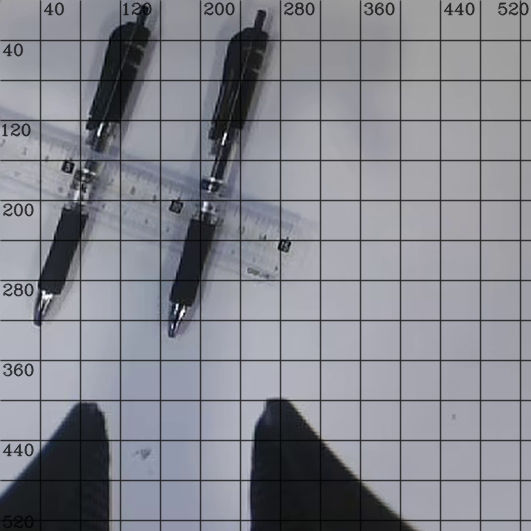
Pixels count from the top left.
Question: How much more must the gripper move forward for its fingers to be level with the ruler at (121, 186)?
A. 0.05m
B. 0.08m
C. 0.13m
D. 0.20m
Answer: D

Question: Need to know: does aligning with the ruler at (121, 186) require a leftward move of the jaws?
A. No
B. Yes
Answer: B

